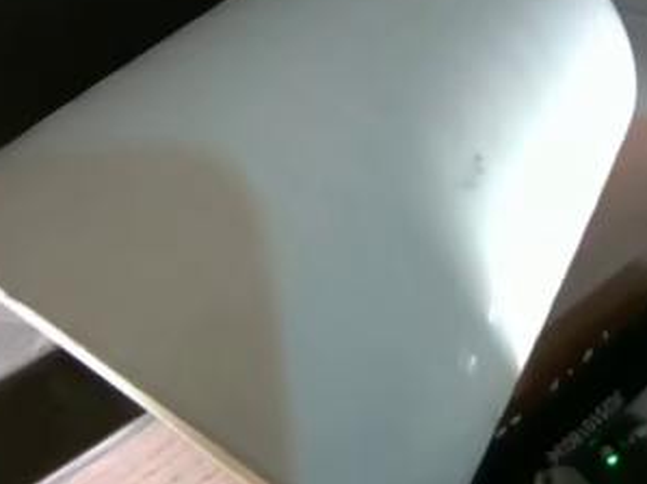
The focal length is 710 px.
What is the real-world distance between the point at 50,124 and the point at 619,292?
0.251 m

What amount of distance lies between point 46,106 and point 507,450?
0.213 metres

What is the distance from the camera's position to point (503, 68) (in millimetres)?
91

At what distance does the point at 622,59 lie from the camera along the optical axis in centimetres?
10.7

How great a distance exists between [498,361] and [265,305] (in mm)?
33

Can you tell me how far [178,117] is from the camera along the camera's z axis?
0.084 metres

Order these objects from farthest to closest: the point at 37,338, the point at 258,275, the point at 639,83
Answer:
the point at 639,83 → the point at 37,338 → the point at 258,275

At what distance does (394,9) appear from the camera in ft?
0.300

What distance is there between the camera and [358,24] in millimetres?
90

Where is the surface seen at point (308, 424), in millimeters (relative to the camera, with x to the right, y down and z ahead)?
(-1, 19, 75)

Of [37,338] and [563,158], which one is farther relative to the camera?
[37,338]

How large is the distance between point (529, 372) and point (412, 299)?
204 millimetres

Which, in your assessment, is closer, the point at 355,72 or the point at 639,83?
the point at 355,72

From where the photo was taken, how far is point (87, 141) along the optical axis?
8.5 cm

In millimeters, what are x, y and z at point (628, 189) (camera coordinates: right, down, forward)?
(111, -20, 242)

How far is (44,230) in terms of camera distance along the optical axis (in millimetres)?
79

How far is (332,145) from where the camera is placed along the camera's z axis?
3.23 inches

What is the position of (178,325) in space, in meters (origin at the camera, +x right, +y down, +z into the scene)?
(-0.014, 0.008, 0.074)

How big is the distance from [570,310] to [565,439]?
5.3cm

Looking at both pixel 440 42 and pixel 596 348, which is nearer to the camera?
pixel 440 42

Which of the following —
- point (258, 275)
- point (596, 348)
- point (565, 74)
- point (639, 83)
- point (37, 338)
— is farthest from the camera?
point (596, 348)

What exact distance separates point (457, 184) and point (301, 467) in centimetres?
3.7

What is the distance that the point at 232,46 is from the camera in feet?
0.297
